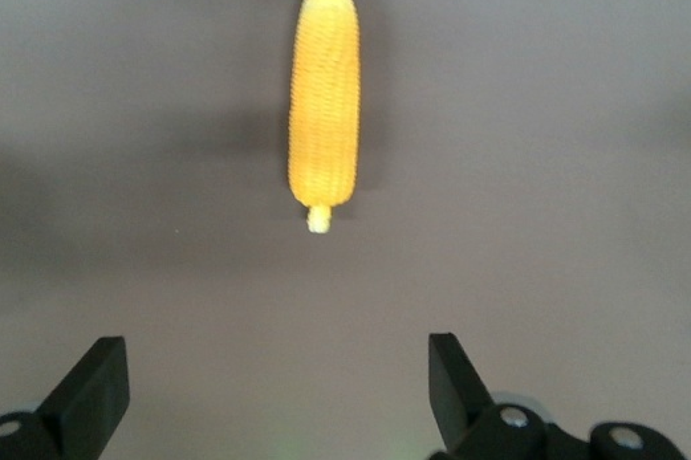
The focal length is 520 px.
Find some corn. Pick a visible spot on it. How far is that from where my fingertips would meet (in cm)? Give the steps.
Where the fingertips would meet: pixel (279, 341), depth ~ 16.4 cm
Corn: pixel (324, 88), depth ~ 34.6 cm
Ahead = object depth - fingertip depth = 34.6 - 16.4 = 18.2 cm
Right of the fingertips ~ 1.8 cm
Down from the fingertips ~ -10.4 cm
Straight-line distance = sqrt(ahead**2 + right**2 + down**2) = sqrt(18.2**2 + 1.8**2 + (-10.4)**2) = 21.0 cm
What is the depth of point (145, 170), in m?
0.440
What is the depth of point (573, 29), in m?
0.354
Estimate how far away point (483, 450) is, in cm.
9.4
